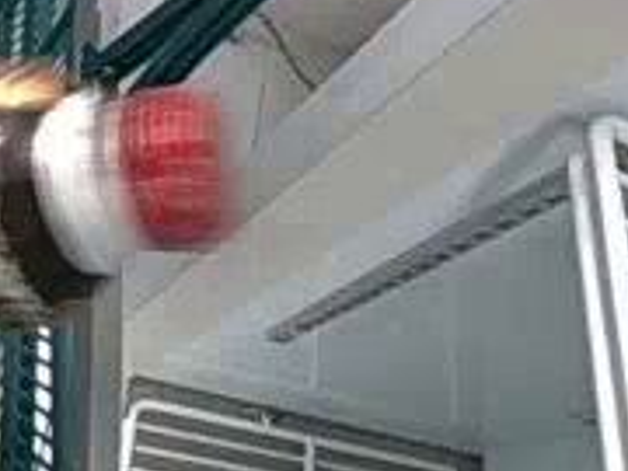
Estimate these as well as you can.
### Estimate, in the real 3D scene, the distance from the point at (294, 183) to the point at (626, 225). A rough figure will do.
0.14 meters

### How far would I have to move to get from the point at (476, 392) to the point at (57, 232) in a straight line? A rough figure will do.
0.50 meters

### Could you estimate how far the point at (514, 165) is from the camera? A rough figure will do.
0.31 meters

### Say the depth of the point at (626, 225). A rough figure will do.
0.24 meters

### Determine whether the point at (273, 64) is positioned at a distance of less than 0.55 meters from the camera. (Y/N)
N

### Guess how far the point at (476, 392) is from the lens. A rough figure will do.
0.58 meters

### For the point at (294, 183) and the point at (552, 333), which is farther from the camera?
the point at (552, 333)

